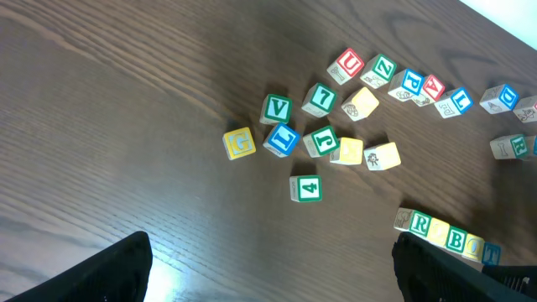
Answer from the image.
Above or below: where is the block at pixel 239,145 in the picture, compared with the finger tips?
Above.

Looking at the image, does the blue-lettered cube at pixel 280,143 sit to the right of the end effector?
Yep.

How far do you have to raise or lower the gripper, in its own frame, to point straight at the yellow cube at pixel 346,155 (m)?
0.082 metres down.

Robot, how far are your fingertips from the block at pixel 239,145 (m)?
Around 0.221 metres.

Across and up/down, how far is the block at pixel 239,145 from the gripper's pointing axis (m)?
0.035 metres to the left, 0.058 metres down.

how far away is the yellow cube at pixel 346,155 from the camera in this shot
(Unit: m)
Around 0.338 metres.

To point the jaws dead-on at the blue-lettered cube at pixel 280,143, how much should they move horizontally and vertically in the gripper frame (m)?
0.012 metres to the right, 0.060 metres down.

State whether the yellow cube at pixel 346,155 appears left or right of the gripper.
Right.

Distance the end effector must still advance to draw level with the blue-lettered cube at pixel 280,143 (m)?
Around 0.221 metres.

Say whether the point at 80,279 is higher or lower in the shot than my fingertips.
Lower.

